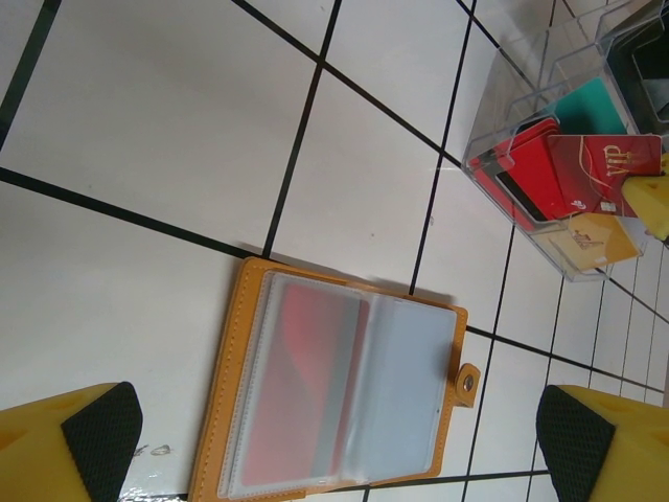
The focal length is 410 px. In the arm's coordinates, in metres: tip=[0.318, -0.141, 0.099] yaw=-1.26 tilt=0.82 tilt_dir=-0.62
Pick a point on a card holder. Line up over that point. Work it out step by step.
Card holder: pixel (345, 397)
Going straight down, the gripper lands at: (189, 339)
Error right in the image: about 0.071 m
Error up in the image: about -0.037 m
Image right, in the arm's axes = (cos(yaw), sin(yaw)) = (cos(-1.26), sin(-1.26)) = (0.306, -0.952)
Image up, in the arm's axes = (-sin(yaw), cos(yaw)) = (0.952, 0.306)
Move = error right * image right + error up * image up = 0.071 * (0.306, -0.952) + (-0.037) * (0.952, 0.306) = (-0.013, -0.079) m
Target = tip + move = (0.318, -0.141) + (-0.013, -0.079) = (0.305, -0.220) m
Distance to move = sqrt((-0.013)^2 + (-0.079)^2) = 0.080 m
Lined up to begin with (within 0.02 m)? 0.080 >= 0.02, so no
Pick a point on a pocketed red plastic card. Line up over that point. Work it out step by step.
Pocketed red plastic card: pixel (303, 386)
Going straight down, the gripper lands at: (189, 339)
Error right in the image: about 0.047 m
Error up in the image: about -0.026 m
Image right, in the arm's axes = (cos(yaw), sin(yaw)) = (cos(-1.26), sin(-1.26)) = (0.306, -0.952)
Image up, in the arm's axes = (-sin(yaw), cos(yaw)) = (0.952, 0.306)
Move = error right * image right + error up * image up = 0.047 * (0.306, -0.952) + (-0.026) * (0.952, 0.306) = (-0.010, -0.053) m
Target = tip + move = (0.318, -0.141) + (-0.010, -0.053) = (0.308, -0.194) m
Distance to move = sqrt((-0.010)^2 + (-0.053)^2) = 0.054 m
Lined up to begin with (within 0.02 m)? 0.054 >= 0.02, so no
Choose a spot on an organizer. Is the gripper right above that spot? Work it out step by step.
Organizer: pixel (502, 115)
Going straight down, the gripper lands at: (189, 339)
Error right in the image: about 0.200 m
Error up in the image: about 0.124 m
Image right, in the arm's axes = (cos(yaw), sin(yaw)) = (cos(-1.26), sin(-1.26)) = (0.306, -0.952)
Image up, in the arm's axes = (-sin(yaw), cos(yaw)) = (0.952, 0.306)
Move = error right * image right + error up * image up = 0.200 * (0.306, -0.952) + 0.124 * (0.952, 0.306) = (0.179, -0.152) m
Target = tip + move = (0.318, -0.141) + (0.179, -0.152) = (0.497, -0.293) m
Distance to move = sqrt(0.179^2 + (-0.152)^2) = 0.235 m
Lined up (within 0.02 m)? 0.235 >= 0.02, so no
